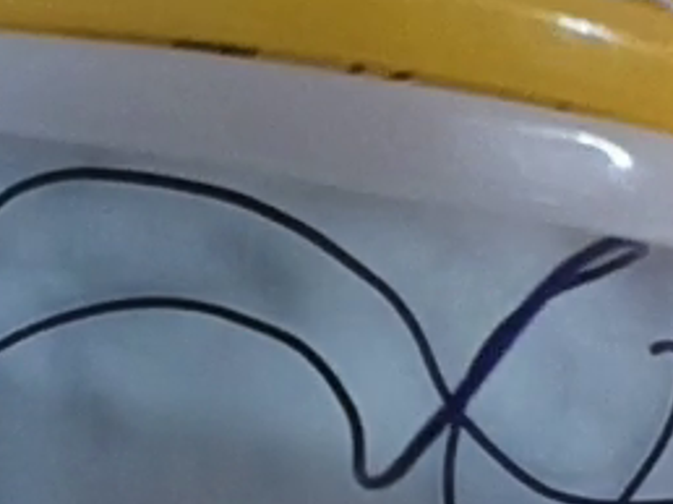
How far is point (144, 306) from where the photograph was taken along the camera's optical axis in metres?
0.162

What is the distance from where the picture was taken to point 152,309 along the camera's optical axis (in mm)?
161

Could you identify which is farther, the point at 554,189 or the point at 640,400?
the point at 640,400

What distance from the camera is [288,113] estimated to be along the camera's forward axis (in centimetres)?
8.0

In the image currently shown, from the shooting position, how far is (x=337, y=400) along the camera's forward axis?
16.1cm

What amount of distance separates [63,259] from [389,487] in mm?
75

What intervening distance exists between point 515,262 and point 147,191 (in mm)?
67

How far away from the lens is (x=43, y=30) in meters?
0.081

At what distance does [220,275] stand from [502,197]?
8.8 cm

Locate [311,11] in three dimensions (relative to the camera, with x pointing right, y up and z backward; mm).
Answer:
(-2, 22, -78)

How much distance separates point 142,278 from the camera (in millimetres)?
161

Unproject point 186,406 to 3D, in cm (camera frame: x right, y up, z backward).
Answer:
(-2.8, -2.9, -16.3)

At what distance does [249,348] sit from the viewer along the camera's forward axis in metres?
0.161

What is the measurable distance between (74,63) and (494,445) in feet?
0.357

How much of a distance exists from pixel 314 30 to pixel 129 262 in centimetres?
9.3

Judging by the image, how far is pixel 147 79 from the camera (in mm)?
81

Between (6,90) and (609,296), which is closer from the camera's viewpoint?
(6,90)

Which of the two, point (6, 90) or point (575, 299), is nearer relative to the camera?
point (6, 90)

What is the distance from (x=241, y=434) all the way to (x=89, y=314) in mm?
36

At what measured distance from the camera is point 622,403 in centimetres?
15.7

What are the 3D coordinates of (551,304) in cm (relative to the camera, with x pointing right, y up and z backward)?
(3.9, -0.9, -15.6)
